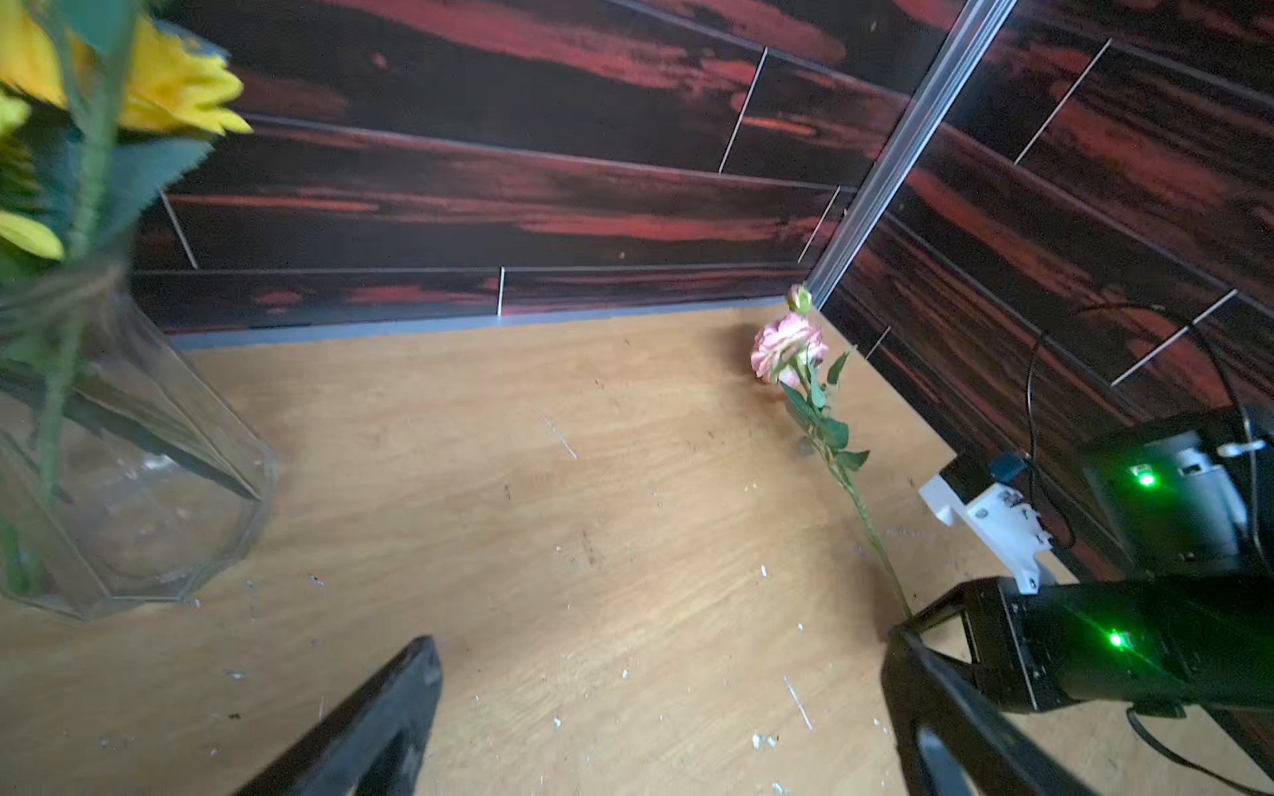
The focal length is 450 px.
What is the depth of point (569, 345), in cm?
46.8
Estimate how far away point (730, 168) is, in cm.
49.8
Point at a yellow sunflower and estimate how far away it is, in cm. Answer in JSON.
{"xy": [179, 87], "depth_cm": 14.8}
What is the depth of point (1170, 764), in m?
0.363
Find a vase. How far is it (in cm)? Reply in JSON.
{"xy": [139, 476], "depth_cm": 19.5}
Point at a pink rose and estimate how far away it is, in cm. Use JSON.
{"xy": [789, 338], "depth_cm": 46.8}
